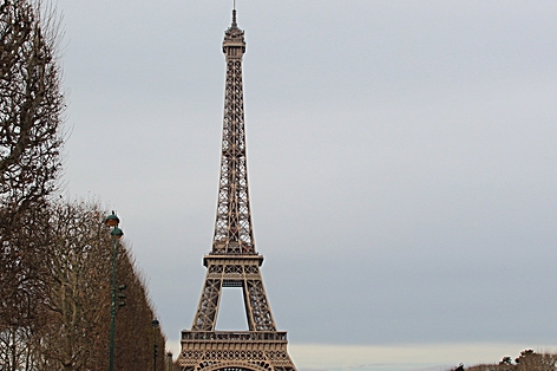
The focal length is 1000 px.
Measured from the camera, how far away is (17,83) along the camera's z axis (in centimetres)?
2192

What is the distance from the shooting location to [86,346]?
134ft

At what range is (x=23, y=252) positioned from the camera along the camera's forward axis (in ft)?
72.8

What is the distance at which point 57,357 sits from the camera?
40.3 meters

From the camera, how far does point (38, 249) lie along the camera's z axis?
2365cm

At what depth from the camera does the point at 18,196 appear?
22143mm

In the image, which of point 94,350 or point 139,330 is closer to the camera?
point 94,350

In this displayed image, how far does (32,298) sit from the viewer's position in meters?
23.6

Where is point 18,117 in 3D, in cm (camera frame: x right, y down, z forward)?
(-568, -148, 2166)

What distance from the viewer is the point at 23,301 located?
23231mm

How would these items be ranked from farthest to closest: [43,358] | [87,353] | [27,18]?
[43,358]
[87,353]
[27,18]

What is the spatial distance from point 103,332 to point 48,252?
21939 millimetres

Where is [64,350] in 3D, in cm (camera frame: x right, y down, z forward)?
(-860, 661, 3972)

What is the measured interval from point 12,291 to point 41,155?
3135 millimetres

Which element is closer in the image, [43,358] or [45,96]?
[45,96]

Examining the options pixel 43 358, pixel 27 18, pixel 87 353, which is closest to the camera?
pixel 27 18

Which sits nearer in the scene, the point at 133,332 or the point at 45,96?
the point at 45,96

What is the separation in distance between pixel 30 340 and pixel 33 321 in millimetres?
20630

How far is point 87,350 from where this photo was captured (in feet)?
134

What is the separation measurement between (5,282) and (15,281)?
0.89ft

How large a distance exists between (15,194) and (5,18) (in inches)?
152

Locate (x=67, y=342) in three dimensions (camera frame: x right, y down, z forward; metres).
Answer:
(-8.21, 6.10, 38.56)

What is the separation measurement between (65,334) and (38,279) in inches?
706
